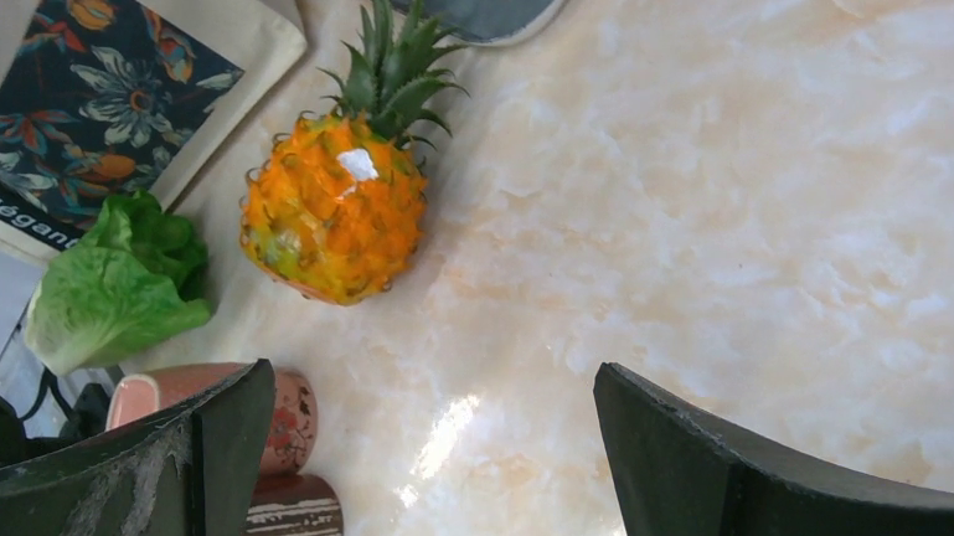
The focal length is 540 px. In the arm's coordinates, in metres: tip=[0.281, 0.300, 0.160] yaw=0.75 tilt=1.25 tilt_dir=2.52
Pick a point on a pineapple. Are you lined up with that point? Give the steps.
Pineapple: at (339, 223)
Spot straight below the gripper: (589, 423)
Gap right in the image ≈ -0.098 m
Gap up in the image ≈ 0.099 m
Image right, in the arm's axes = (cos(yaw), sin(yaw)) = (cos(0.75), sin(0.75)) = (0.732, 0.682)
Image up, in the arm's axes = (-sin(yaw), cos(yaw)) = (-0.682, 0.732)
Move = gap right × image right + gap up × image up = -0.098 × (0.732, 0.682) + 0.099 × (-0.682, 0.732) = (-0.139, 0.006) m
Target = tip + move = (0.281, 0.300) + (-0.139, 0.006) = (0.142, 0.306) m
Length of the move = √((-0.139)² + 0.006²) = 0.139 m
Lined up (within 0.02 m)? 0.139 ≥ 0.02, so no
